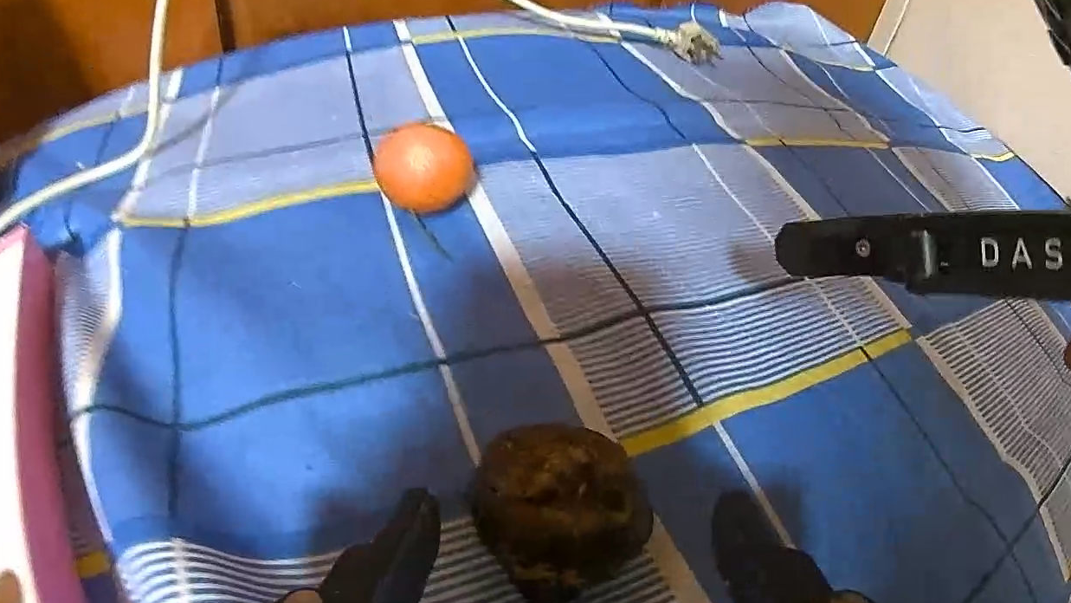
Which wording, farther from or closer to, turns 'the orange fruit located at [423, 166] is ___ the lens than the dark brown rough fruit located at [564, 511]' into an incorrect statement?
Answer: closer to
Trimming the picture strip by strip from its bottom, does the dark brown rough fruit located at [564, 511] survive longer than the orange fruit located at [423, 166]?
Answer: no
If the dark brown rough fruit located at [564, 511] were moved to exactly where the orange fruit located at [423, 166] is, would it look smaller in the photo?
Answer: yes
